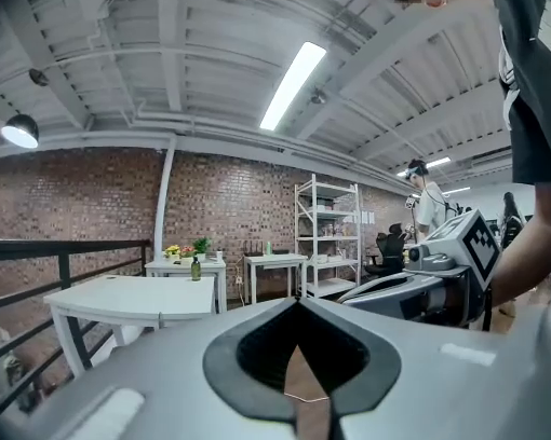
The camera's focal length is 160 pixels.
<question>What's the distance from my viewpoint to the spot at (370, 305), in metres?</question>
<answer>Depth: 0.123 metres.</answer>
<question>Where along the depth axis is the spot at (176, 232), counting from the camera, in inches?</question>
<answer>Maybe 82.7 inches.</answer>
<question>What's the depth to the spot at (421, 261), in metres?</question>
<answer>Somewhere near 0.146 metres.</answer>
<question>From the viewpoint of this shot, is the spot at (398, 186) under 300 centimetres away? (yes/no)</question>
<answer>no</answer>
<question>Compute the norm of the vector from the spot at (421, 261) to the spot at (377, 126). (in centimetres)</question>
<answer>Straight line: 312.5 centimetres.</answer>
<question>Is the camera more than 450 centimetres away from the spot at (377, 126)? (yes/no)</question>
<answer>no</answer>
